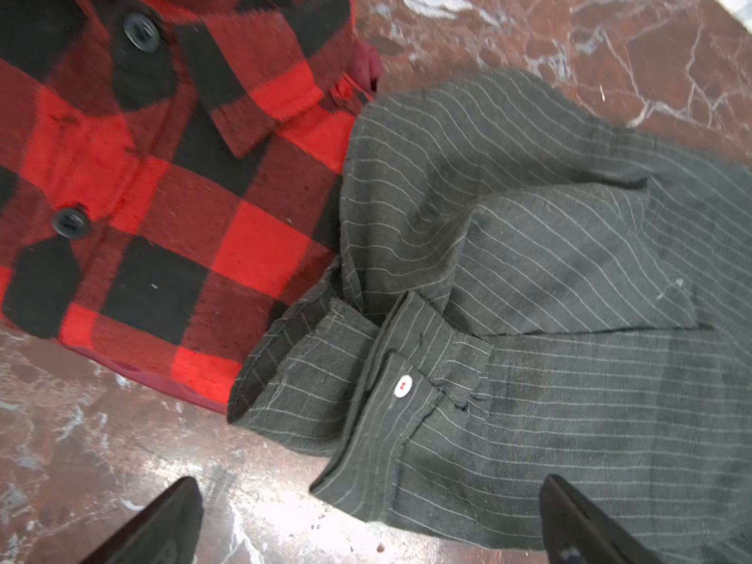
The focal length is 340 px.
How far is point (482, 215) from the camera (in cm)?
19.9
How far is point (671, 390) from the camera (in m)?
0.282
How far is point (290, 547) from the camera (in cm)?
23.6
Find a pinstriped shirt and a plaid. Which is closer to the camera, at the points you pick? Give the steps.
Pinstriped shirt: pixel (601, 291), depth: about 24.6 cm
Plaid: pixel (190, 140), depth: about 16.7 cm
Depths: 16.7 < 24.6
Closer to the camera: plaid
